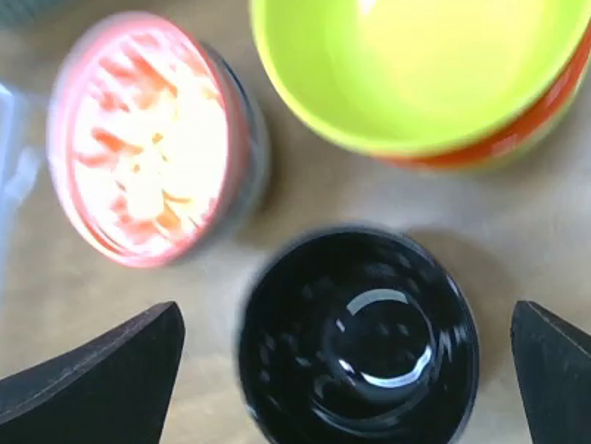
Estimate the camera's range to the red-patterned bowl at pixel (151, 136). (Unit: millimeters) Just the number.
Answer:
332
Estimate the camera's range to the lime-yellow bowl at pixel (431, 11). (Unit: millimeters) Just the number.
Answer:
217
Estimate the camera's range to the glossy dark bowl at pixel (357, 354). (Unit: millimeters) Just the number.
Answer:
287
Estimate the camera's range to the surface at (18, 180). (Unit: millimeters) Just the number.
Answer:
432
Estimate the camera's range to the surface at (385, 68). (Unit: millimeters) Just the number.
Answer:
224
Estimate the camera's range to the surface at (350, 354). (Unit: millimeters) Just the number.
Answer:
288
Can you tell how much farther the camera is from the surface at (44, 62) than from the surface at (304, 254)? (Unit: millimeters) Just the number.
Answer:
167
